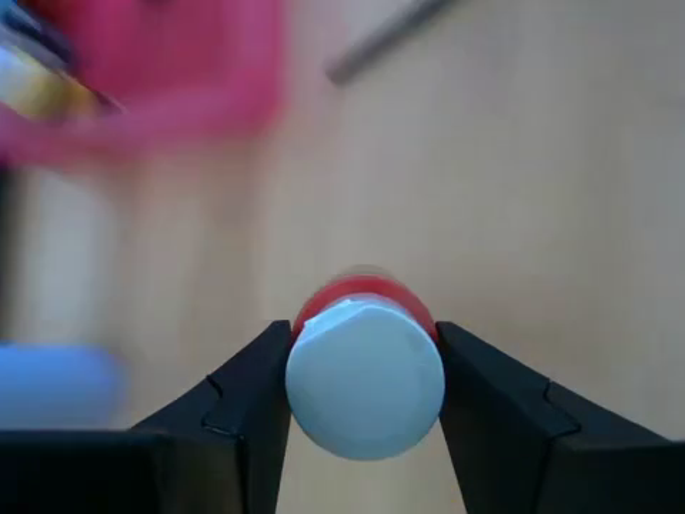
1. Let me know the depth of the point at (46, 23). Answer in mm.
333
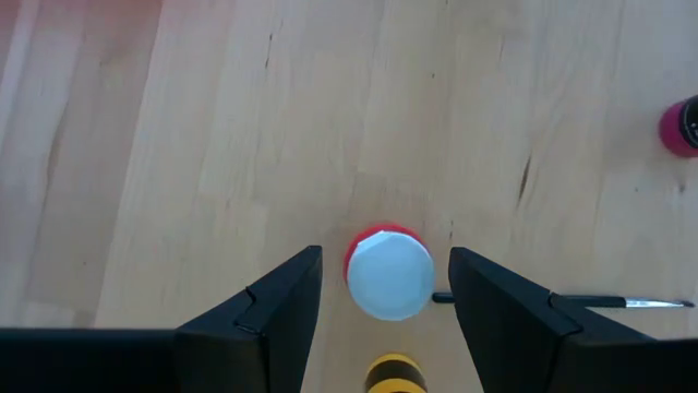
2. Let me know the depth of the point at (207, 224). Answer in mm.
212
